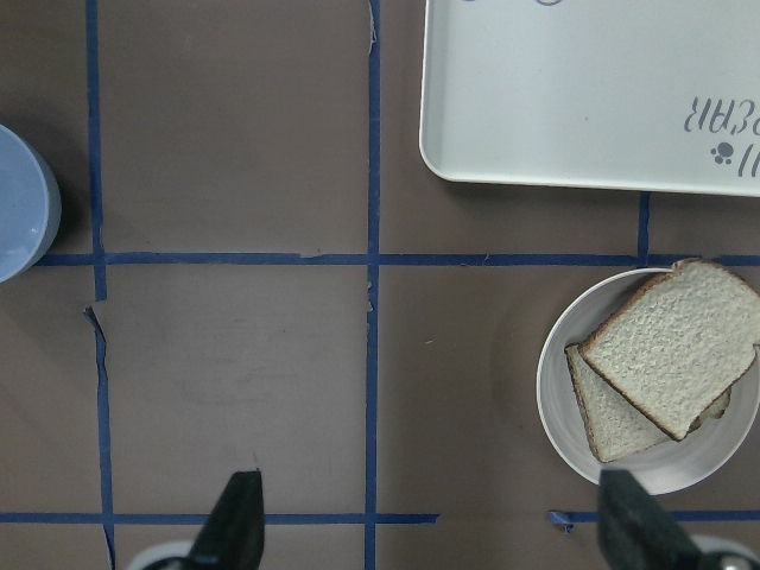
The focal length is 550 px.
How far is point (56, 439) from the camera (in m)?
0.495
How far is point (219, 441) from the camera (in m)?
0.498
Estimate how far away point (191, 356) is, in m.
0.491
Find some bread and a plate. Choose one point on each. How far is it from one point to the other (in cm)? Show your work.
Bread: at (671, 350), depth ≈ 45.9 cm
Plate: at (671, 466), depth ≈ 49.6 cm
Gap across the image ≈ 11.0 cm
Depth gap = 49.6 − 45.9 = 3.7 cm
Distance = √(gap across the image² + depth gap²) = √(11.0² + 3.7²) = 11.6 cm
